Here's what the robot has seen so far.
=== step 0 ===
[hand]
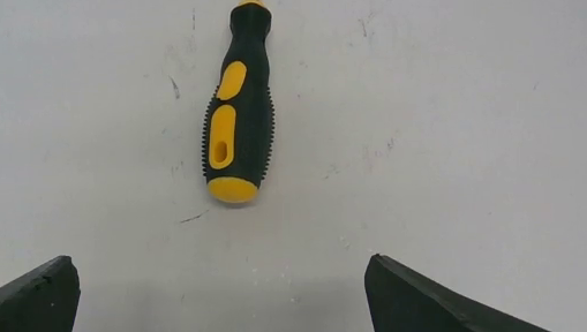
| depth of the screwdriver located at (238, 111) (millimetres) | 205 |
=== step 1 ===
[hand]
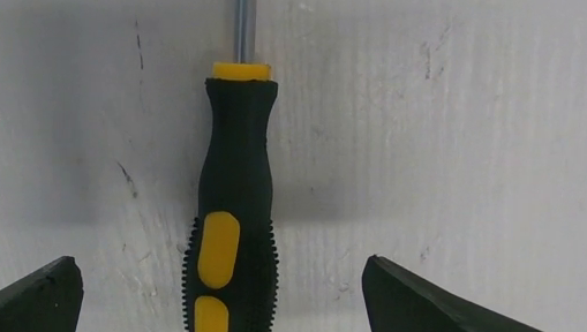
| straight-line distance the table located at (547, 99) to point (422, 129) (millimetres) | 41 |
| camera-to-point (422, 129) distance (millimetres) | 170 |
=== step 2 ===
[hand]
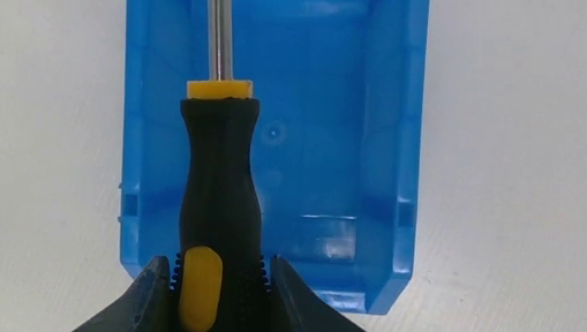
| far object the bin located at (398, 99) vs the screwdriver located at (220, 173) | bin |
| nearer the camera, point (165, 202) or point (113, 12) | point (165, 202) |
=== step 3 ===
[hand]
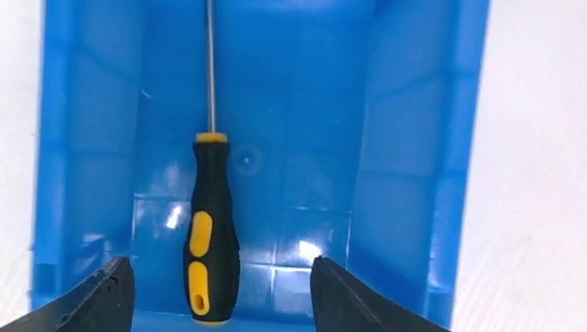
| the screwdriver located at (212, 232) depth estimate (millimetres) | 252 |
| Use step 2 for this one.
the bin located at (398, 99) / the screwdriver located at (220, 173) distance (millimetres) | 165 |
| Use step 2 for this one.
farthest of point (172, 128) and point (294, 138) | point (294, 138) |
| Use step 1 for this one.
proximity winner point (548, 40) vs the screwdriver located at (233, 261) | screwdriver located at (233, 261) |
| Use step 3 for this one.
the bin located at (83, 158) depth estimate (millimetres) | 182 |
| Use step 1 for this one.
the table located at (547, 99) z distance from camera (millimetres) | 174 |
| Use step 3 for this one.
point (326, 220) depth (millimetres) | 287 |
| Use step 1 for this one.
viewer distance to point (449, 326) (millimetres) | 95 |
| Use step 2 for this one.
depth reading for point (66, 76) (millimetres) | 362 |
